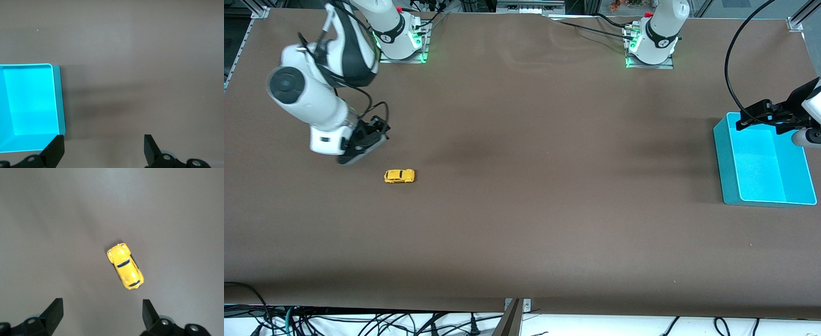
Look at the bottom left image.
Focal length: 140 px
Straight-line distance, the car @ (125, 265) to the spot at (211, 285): 0.22 metres.
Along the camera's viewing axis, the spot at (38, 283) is 0.32 metres out.
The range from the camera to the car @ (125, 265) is 0.27 metres.
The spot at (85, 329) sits 0.34 metres from the camera.
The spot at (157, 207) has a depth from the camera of 0.29 metres.
